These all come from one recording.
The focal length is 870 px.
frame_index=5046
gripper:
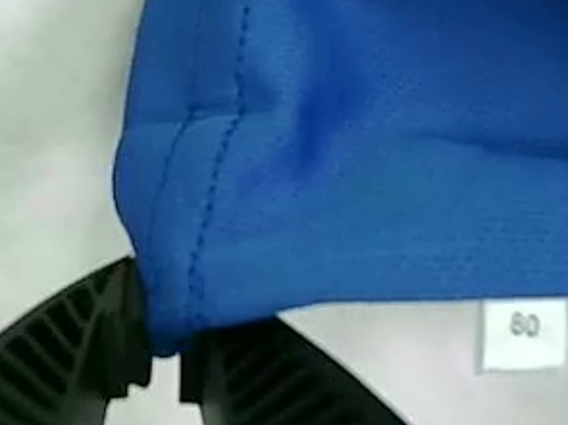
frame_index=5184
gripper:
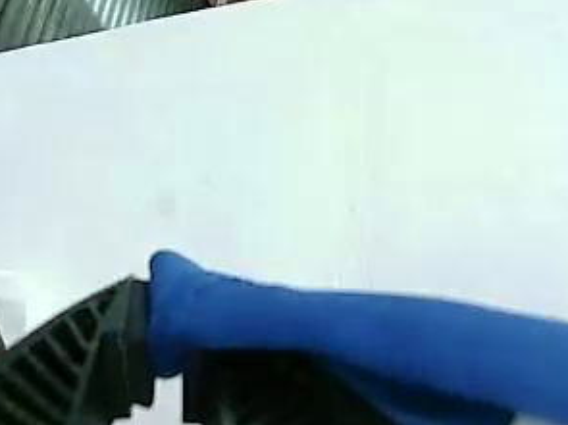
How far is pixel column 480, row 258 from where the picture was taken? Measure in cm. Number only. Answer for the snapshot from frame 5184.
42.5

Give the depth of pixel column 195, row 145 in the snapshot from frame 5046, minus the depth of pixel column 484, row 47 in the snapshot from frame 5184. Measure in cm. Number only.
-36.6

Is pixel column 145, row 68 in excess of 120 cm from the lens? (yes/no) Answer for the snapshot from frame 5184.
no

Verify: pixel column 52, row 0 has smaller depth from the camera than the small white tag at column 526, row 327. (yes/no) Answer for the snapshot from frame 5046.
yes

